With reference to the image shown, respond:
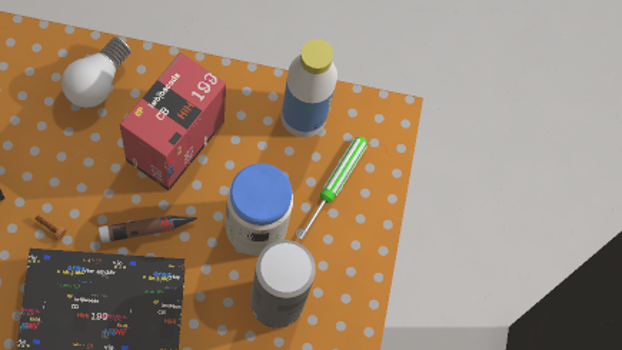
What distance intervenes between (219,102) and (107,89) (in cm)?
12.5

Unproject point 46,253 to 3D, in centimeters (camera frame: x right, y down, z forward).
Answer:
(-25.6, 7.6, 110.3)

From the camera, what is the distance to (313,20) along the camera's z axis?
2.24 metres

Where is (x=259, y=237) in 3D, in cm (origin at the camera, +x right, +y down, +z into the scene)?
(-4.9, 6.0, 109.2)

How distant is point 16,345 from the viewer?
1103 millimetres

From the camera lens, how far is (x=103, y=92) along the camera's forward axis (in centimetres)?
116.4

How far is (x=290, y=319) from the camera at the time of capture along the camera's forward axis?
1.10 metres

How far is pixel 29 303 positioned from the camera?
3.558 feet

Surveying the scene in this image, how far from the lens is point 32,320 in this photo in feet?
3.54

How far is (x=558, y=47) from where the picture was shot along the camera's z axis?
2.26 m

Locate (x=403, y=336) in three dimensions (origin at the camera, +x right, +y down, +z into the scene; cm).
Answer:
(16.4, 28.6, 204.1)

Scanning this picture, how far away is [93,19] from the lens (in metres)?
2.20

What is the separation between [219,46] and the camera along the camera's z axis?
2.20 m
